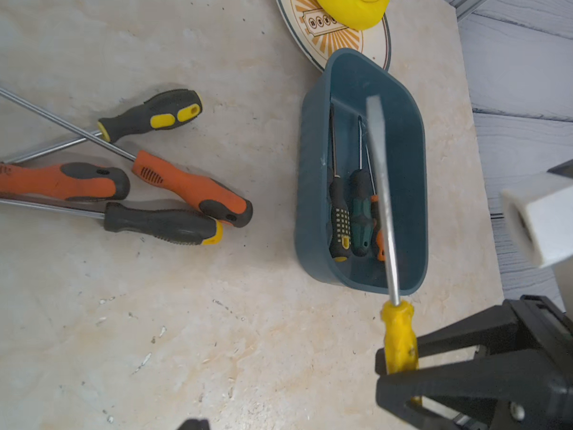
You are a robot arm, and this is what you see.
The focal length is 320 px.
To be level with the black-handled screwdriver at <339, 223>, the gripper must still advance 0.26 m.
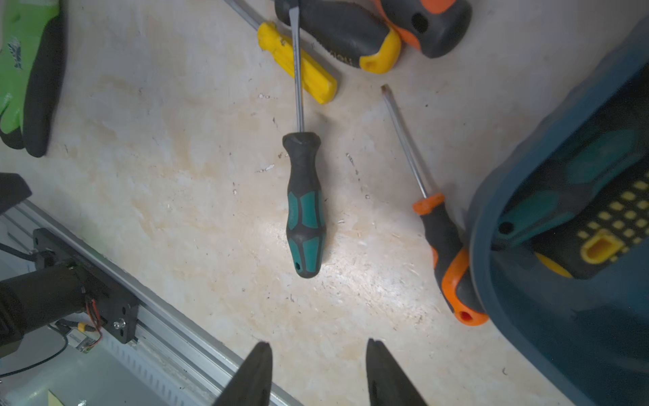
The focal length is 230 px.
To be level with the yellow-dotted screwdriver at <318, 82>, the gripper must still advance 0.11 m.
